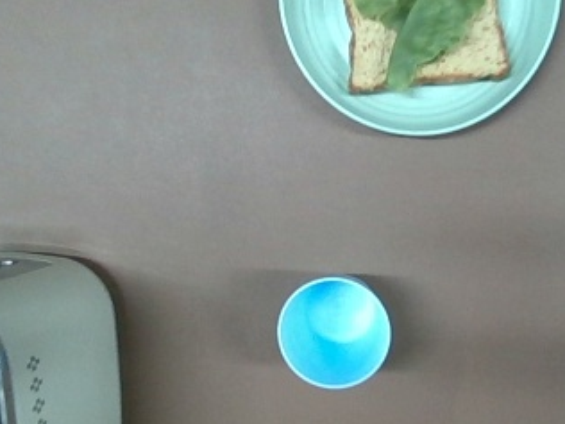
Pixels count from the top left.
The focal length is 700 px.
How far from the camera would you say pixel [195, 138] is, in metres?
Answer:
Around 0.554 m
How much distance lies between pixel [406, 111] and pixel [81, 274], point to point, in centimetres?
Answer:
Around 26.9 cm
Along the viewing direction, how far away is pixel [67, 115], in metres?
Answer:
Around 0.567 m
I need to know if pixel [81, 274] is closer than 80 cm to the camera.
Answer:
Yes
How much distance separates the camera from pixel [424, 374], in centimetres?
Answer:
Around 53.9 cm
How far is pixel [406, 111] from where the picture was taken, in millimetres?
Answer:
Around 519 mm
